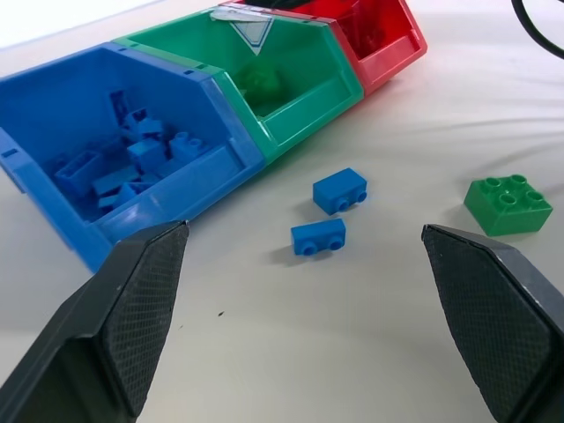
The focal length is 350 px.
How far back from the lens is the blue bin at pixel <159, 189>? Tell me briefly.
The blue bin at pixel <159, 189> is at a depth of 19.4 cm.

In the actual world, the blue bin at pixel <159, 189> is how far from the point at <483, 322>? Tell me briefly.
The distance from the blue bin at pixel <159, 189> to the point at <483, 322> is 16.8 cm.

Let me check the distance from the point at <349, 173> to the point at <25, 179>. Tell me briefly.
The point at <349, 173> and the point at <25, 179> are 18.9 cm apart.

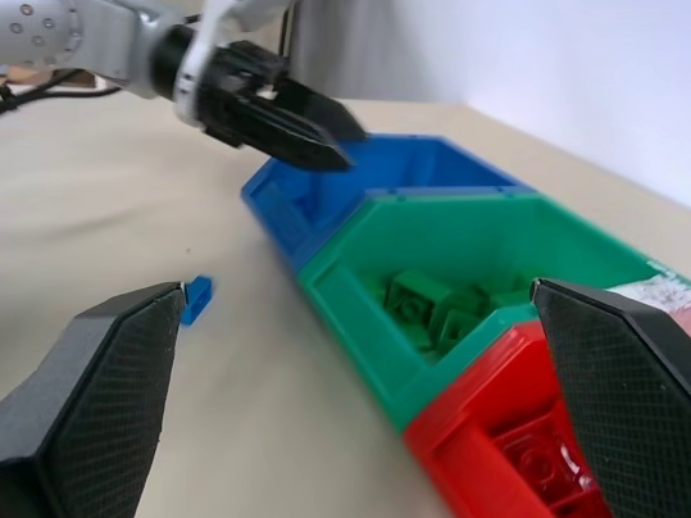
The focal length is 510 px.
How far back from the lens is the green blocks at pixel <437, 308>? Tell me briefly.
The green blocks at pixel <437, 308> is at a depth of 29.1 cm.

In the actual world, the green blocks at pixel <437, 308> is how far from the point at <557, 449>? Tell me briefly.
The distance from the green blocks at pixel <437, 308> to the point at <557, 449> is 10.6 cm.

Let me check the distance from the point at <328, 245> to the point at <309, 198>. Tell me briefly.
The point at <328, 245> and the point at <309, 198> are 11.2 cm apart.

